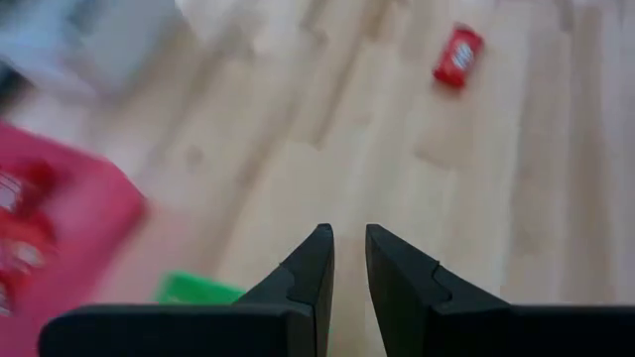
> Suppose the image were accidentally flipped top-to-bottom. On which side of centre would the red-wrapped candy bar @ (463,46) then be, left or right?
right
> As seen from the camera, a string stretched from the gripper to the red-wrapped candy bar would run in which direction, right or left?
right
